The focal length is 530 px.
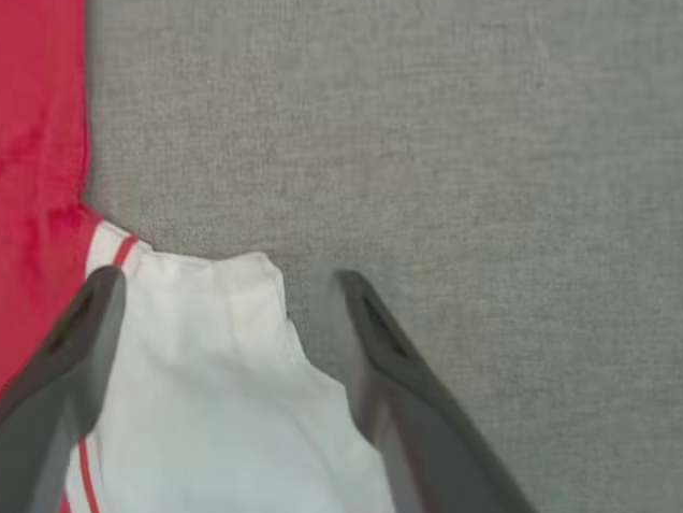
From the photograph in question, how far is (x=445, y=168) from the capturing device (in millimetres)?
177

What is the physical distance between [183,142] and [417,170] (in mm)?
76

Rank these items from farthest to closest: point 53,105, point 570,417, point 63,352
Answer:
point 570,417 > point 53,105 > point 63,352

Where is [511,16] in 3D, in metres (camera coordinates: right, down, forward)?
(0.051, -0.074, 0.175)

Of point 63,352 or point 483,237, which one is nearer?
point 63,352

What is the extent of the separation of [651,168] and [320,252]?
0.101 meters

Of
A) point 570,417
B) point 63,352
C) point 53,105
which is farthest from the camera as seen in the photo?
point 570,417

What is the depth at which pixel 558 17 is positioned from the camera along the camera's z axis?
0.177m

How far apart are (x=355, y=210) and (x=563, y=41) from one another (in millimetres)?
80

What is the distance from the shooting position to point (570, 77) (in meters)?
0.178

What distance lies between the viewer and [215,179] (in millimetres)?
171

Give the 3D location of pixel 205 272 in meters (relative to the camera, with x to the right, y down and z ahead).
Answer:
(-0.043, 0.005, 0.167)

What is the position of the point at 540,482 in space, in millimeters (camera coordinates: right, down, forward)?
(62, 72, 191)

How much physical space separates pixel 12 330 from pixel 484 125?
17.2cm

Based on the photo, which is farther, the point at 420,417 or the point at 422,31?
the point at 422,31

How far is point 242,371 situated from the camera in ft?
0.545

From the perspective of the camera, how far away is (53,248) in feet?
0.533

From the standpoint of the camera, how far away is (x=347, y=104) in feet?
0.568

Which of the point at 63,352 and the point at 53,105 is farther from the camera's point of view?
the point at 53,105

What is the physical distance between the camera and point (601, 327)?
0.611 feet

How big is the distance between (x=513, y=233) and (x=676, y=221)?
0.046 meters

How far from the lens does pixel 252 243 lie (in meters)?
0.173
